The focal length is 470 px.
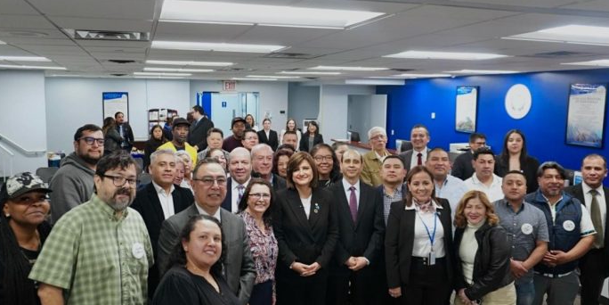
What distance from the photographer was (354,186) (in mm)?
3555

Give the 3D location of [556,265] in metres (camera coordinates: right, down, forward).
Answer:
(1.82, 0.81, 3.42)

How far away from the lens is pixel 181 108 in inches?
597

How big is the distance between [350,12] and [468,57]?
335 cm

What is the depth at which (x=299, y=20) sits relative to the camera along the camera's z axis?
3398mm

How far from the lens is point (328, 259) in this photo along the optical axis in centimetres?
325

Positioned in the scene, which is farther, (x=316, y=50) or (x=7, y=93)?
(x=7, y=93)

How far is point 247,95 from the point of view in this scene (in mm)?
17185

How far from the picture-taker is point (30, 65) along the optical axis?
8.32 metres

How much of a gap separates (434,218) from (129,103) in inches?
521

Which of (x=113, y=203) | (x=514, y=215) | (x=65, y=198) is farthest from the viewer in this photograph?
(x=514, y=215)

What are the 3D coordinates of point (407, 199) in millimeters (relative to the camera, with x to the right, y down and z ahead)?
(717, 326, 3306)

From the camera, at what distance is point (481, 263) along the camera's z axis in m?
3.08

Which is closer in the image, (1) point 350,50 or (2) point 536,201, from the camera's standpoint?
(2) point 536,201

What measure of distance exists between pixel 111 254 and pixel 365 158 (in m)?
2.90

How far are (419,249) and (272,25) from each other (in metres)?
1.90

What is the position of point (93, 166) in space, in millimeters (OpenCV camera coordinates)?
(-1380, 90, 3088)

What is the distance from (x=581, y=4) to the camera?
2559mm

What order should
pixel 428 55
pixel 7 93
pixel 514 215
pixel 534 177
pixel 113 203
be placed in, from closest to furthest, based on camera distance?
1. pixel 113 203
2. pixel 514 215
3. pixel 534 177
4. pixel 428 55
5. pixel 7 93

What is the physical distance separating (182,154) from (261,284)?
152cm

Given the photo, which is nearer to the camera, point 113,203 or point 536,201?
point 113,203

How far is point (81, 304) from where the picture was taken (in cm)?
212

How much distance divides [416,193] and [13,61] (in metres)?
6.97
